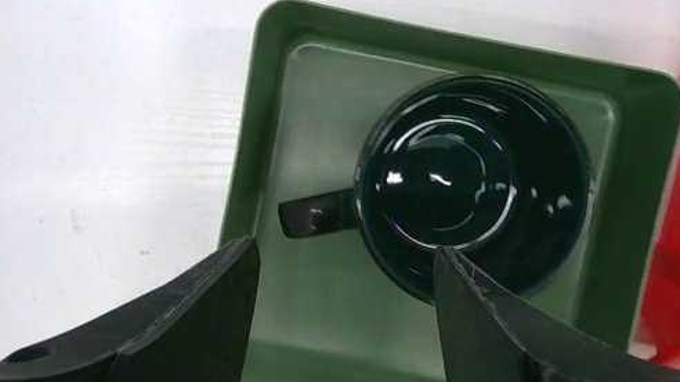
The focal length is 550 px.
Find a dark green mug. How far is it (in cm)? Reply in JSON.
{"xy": [473, 165], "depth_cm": 26.8}
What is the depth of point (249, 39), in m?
0.284
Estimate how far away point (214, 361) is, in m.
0.111
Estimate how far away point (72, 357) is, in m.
0.071
